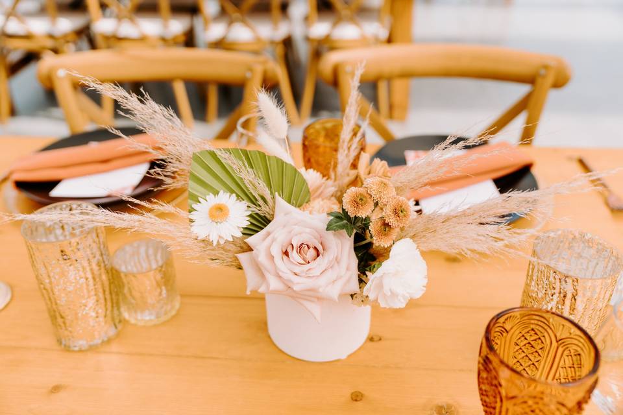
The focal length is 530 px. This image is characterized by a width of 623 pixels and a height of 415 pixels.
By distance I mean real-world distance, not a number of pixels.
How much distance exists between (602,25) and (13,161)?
5139 mm

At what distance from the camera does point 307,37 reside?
284 cm

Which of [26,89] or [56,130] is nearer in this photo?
[56,130]

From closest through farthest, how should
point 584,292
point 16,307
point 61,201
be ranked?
point 584,292 < point 16,307 < point 61,201

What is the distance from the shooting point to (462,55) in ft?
4.41

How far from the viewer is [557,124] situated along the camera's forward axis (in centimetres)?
297

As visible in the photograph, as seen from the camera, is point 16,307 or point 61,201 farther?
point 61,201

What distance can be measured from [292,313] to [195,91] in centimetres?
304

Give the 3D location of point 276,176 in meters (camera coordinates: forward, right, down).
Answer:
(0.55, -0.04, -0.03)

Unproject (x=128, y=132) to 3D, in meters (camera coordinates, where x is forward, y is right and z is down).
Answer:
(1.10, -0.38, -0.16)

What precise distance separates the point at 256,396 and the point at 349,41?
7.90ft

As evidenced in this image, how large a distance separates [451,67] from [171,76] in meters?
0.73

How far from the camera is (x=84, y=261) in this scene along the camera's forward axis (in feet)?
2.02

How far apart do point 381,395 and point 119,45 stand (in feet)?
9.08

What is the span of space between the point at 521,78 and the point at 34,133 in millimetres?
2611

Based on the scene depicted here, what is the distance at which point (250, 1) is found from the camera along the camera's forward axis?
273 centimetres

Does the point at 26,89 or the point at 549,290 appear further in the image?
the point at 26,89

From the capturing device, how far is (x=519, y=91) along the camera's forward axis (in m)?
3.49

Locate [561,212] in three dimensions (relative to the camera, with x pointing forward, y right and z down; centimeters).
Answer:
(90, 43, 1)

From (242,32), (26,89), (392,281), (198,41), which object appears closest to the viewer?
(392,281)

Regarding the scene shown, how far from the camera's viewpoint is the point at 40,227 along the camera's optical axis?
67 cm

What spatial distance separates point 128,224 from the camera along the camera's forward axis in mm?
517

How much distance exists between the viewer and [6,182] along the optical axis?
1005 mm
